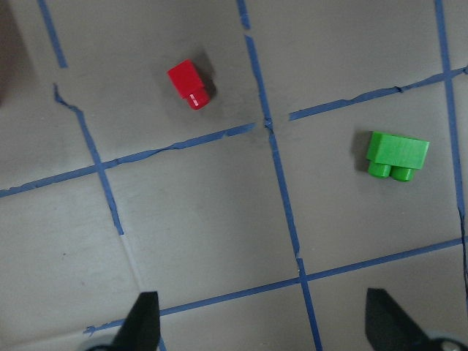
What forward advance puts the fingertips level with the green block at column 393, row 155? Answer in millimeters. Return JSON.
=> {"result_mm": 278}
Should the gripper go up or down in the onboard camera view so it's aimed squarely at the green block at column 393, row 155? Return JSON.
=> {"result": "up"}
By how much, and which way, is the green block at column 393, row 155 off to the side of the gripper? Answer in millimeters. Return JSON. Count left as positive.
=> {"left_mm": -187}
